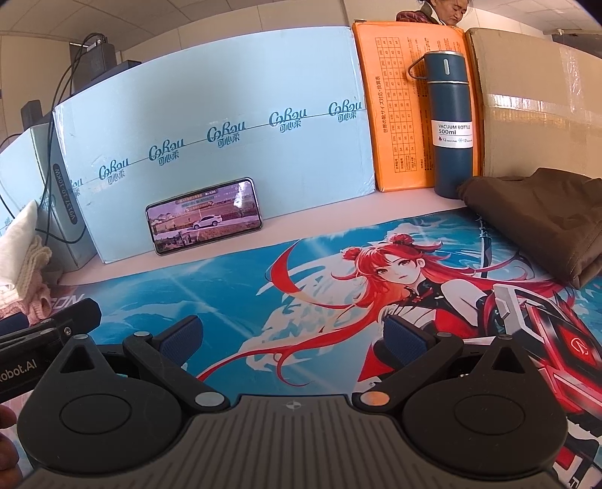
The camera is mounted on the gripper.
depth gap the blue bottle at [453, 124] vs the spot at pixel [154, 380] = 26 cm
range to the spot at pixel [395, 362] = 16 cm
the spot at pixel [328, 386] vs the spot at pixel [176, 35] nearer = the spot at pixel [328, 386]
lens-to-spot at pixel [364, 105] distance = 38 cm
the spot at pixel [345, 144] depth value = 40 cm
the spot at pixel [104, 261] depth from viewpoint = 40 cm
